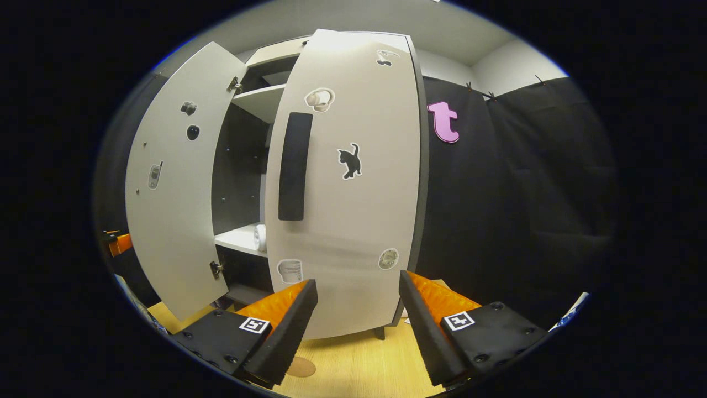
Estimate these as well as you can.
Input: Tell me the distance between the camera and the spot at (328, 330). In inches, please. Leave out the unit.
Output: 11.9
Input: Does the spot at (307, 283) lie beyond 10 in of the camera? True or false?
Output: false
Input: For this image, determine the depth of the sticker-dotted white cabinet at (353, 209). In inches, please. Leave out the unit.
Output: 11.2
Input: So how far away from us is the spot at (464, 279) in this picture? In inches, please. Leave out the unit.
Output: 31.1
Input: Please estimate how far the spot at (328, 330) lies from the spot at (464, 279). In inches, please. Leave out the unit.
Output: 34.4
